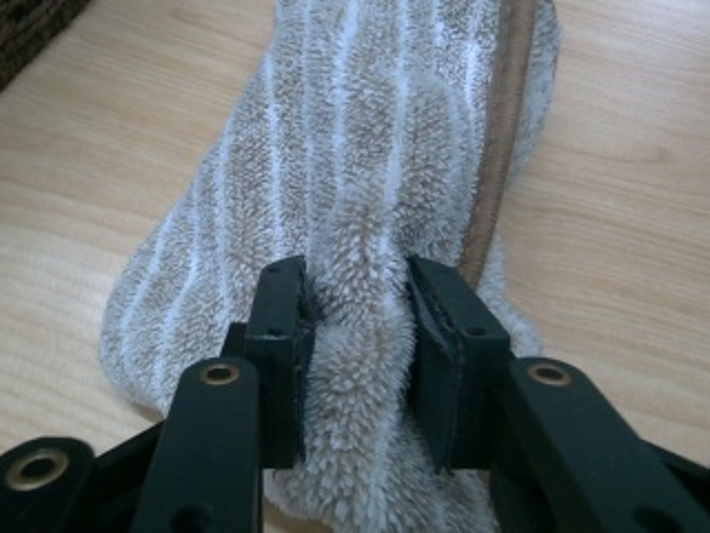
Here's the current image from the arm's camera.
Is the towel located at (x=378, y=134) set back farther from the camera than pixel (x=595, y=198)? No.
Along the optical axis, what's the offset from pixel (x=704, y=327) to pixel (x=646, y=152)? 3.3 centimetres.
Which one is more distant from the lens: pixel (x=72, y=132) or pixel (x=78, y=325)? Pixel (x=72, y=132).
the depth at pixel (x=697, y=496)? 6.4 centimetres.
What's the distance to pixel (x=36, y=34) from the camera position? 18.2 centimetres.
